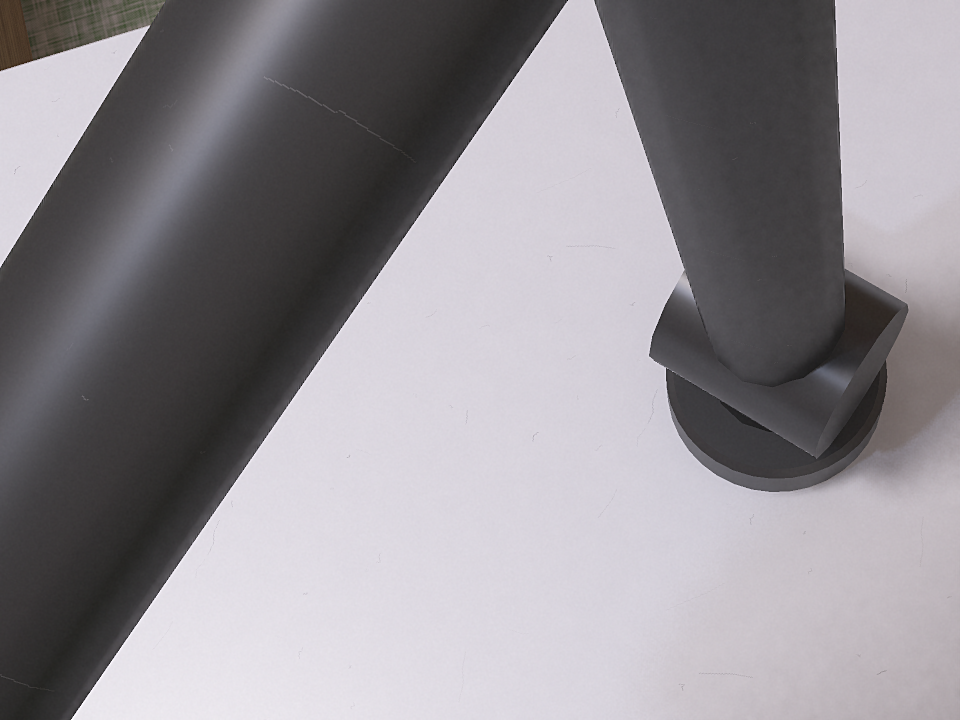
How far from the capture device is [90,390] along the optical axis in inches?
15.00

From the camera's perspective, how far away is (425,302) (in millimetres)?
1070

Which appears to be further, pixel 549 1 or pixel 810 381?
pixel 810 381

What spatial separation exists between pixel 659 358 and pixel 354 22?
59.8cm

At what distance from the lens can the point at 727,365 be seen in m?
0.904

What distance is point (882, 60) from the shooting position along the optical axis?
42.58 inches

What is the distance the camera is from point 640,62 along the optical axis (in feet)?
1.727

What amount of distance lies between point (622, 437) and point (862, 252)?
16.7 centimetres

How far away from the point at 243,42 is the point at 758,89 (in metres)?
0.210

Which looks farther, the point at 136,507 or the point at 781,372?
the point at 781,372

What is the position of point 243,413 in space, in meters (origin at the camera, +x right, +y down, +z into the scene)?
(-0.049, 0.011, 0.394)

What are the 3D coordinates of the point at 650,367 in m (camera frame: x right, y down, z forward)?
(0.093, 0.004, 1.041)

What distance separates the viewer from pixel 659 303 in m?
1.052

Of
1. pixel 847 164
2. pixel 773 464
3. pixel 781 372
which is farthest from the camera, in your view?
pixel 847 164

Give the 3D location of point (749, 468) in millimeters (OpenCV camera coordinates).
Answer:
(138, 56, 982)

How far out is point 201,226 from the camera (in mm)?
370

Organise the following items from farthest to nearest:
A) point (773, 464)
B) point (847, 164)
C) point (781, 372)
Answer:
1. point (847, 164)
2. point (773, 464)
3. point (781, 372)

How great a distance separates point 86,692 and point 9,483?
0.225 feet

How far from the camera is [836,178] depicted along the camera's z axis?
2.203ft

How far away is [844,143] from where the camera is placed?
3.505ft

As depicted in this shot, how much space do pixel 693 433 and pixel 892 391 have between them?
0.115 meters

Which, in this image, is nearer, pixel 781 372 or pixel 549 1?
pixel 549 1

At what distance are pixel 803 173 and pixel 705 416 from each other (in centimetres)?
38.1
